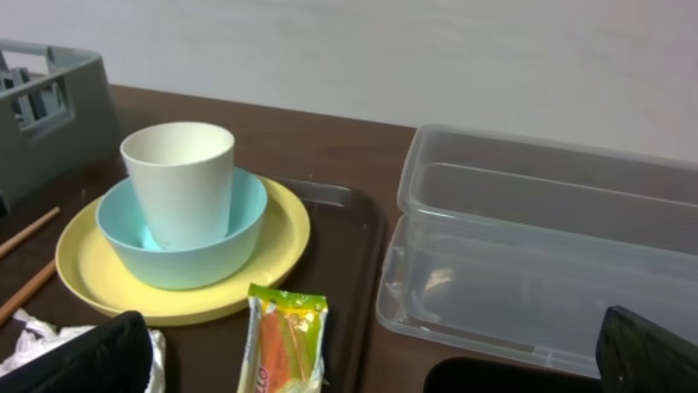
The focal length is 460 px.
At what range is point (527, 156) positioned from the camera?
35.1cm

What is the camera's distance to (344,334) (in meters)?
0.302

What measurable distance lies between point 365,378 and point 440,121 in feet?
1.282

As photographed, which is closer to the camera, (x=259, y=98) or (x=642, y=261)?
(x=642, y=261)

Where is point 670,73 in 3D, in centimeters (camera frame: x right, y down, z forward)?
(37.0, -14.1, 50.2)

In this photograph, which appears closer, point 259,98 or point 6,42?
point 6,42

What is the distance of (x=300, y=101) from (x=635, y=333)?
57.2 centimetres

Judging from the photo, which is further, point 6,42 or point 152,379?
point 6,42

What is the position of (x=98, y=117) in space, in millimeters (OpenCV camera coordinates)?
(-256, -81, 470)

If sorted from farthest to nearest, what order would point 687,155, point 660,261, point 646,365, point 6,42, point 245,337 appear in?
1. point 687,155
2. point 6,42
3. point 245,337
4. point 660,261
5. point 646,365

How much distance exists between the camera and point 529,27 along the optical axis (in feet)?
1.678

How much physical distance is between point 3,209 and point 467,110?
0.490m

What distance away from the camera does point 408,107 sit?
58.9 centimetres

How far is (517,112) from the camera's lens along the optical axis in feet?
1.841

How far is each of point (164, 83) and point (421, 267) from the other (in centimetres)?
51.6

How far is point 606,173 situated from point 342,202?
0.226 metres

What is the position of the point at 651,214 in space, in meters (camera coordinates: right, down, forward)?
(0.238, 0.014, 0.348)

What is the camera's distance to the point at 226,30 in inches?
23.30

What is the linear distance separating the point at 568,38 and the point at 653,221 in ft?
0.839

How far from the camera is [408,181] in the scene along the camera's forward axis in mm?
283

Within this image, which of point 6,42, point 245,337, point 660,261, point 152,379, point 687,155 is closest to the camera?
point 660,261

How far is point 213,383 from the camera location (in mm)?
268

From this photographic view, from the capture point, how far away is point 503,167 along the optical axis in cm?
36.0
